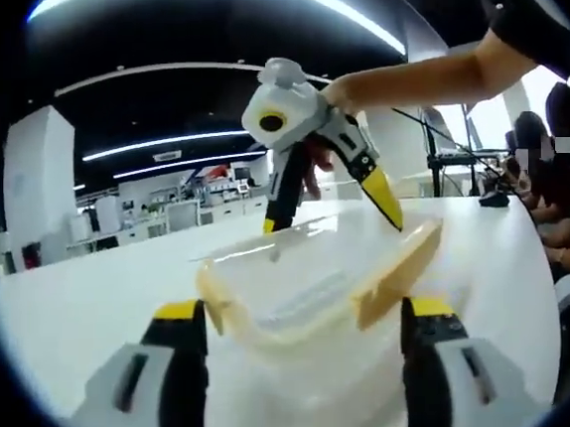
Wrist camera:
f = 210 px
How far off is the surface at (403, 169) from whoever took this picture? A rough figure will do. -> 421 cm
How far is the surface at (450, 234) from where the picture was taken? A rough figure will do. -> 28 cm
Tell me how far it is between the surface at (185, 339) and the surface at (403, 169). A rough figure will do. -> 510 cm
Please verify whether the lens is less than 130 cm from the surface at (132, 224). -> no
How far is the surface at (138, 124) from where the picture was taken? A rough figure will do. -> 301 cm
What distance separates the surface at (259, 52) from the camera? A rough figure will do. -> 220 cm
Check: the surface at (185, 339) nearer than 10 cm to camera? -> yes
